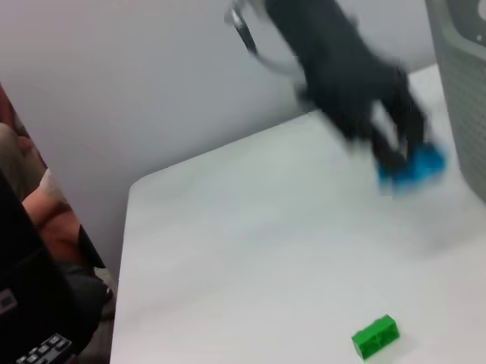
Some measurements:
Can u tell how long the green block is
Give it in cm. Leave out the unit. 3.4
